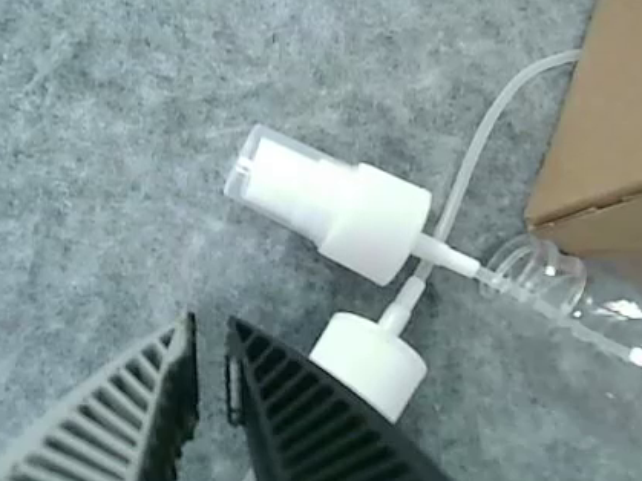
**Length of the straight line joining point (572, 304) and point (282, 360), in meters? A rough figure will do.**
That's roughly 0.08 m.

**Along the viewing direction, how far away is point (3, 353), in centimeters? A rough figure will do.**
It's 14 cm away.

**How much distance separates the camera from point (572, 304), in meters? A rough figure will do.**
Around 0.17 m.

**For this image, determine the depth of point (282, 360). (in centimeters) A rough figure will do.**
12 cm from the camera.

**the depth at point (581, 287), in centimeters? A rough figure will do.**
Depth: 17 cm.

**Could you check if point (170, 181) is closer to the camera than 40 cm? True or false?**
true

